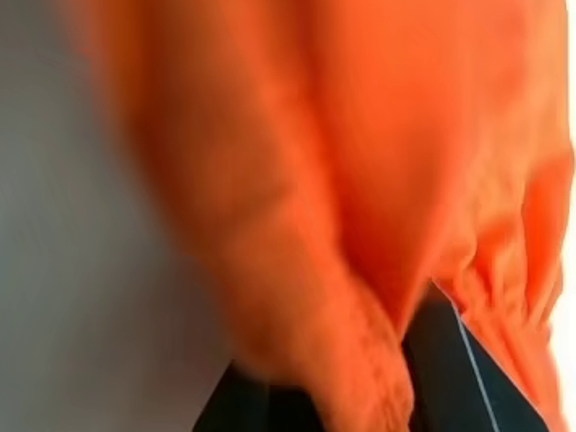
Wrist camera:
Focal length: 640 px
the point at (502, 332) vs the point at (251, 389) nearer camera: The point at (251, 389)
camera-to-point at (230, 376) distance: 6.5 centimetres
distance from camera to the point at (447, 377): 6.1 centimetres
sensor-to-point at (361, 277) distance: 6.6 centimetres
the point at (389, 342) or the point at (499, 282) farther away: The point at (499, 282)
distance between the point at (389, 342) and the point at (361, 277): 0.7 centimetres
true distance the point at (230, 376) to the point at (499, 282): 6.6 centimetres
